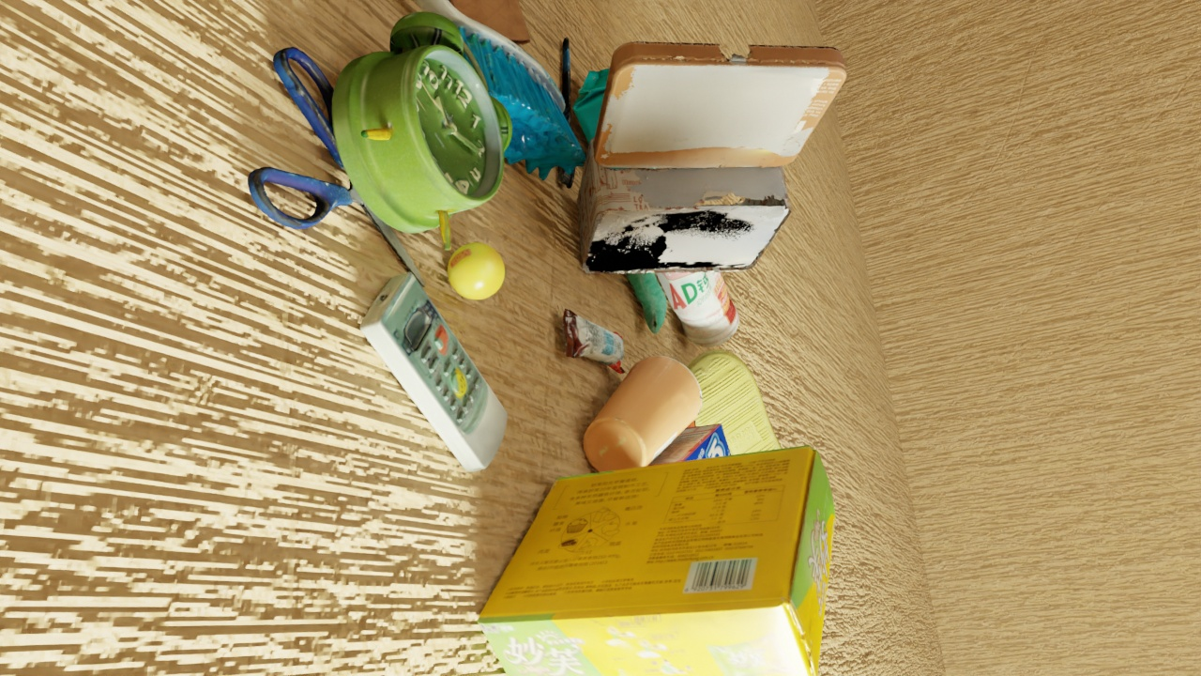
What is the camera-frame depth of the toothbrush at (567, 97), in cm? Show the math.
Edges: (567, 38), (567, 187)
Real size across the line of sight ≈ 14.7 cm
Apparent size = 187 − 38 = 149 px
Focal length ≈ 860 px
Distance from the camera = focal length × real size ÷ apparent size = 860 × 14.7 ÷ 149 = 84.8 cm
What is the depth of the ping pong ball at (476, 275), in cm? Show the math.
Edges: (446, 271), (505, 271)
Real size across the line of sight ≈ 4.2 cm
Apparent size = 505 − 446 = 59 px
Distance from the camera = focal length × real size ÷ apparent size = 860 × 4.2 ÷ 59 = 61.2 cm
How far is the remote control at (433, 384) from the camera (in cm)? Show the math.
Edges: (379, 292), (492, 459)
Real size across the line of sight ≈ 13.2 cm
Apparent size = √((492 − 379)² + (459 − 292)²) = 202 px
Distance from the camera = focal length × real size ÷ apparent size = 860 × 13.2 ÷ 202 = 56.2 cm
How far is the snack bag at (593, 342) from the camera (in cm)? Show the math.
Edges: (565, 309), (622, 375)
Real size across the line of sight ≈ 7.8 cm
Apparent size = √((622 − 565)² + (375 − 309)²) = 87 px
Distance from the camera = focal length × real size ÷ apparent size = 860 × 7.8 ÷ 87 = 77.1 cm
